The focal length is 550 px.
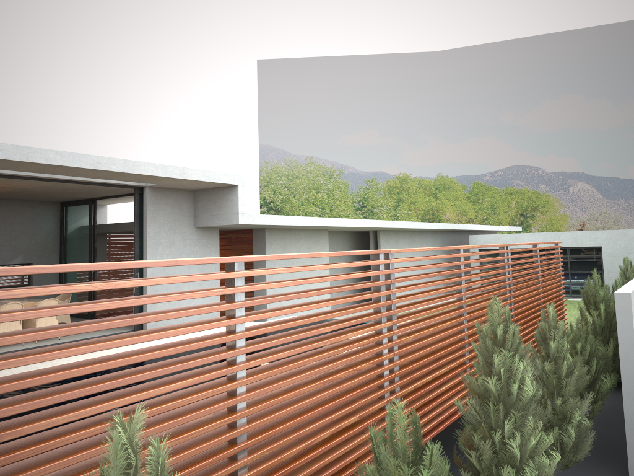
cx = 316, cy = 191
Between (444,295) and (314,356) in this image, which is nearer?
(314,356)

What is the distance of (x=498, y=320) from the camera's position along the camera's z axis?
4.46 meters

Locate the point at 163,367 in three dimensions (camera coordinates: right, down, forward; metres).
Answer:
(-0.74, 0.85, 2.65)

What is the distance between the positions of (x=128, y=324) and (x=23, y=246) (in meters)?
14.3

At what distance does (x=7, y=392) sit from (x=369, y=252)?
281cm

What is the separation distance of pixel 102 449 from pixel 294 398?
1.51 meters

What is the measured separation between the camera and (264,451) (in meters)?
3.15

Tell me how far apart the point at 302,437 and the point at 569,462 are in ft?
11.9

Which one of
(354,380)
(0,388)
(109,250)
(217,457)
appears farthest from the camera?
(109,250)

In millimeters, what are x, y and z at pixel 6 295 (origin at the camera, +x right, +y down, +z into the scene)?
(-1163, 386, 2049)

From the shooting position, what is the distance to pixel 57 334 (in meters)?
2.20

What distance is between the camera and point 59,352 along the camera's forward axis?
220 cm

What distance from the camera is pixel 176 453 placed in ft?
8.79

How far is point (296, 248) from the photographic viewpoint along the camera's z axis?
669 inches

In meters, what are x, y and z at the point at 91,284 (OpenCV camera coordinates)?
(-0.96, 0.39, 2.34)

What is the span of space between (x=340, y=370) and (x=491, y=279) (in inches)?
138

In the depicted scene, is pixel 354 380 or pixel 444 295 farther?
pixel 444 295

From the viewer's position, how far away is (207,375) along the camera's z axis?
112 inches

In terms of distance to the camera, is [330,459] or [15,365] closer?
[15,365]

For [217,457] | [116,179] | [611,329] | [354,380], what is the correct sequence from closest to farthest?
[217,457] → [354,380] → [611,329] → [116,179]

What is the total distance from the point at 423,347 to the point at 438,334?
0.26m

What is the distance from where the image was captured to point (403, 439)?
2.98 m

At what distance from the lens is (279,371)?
332cm
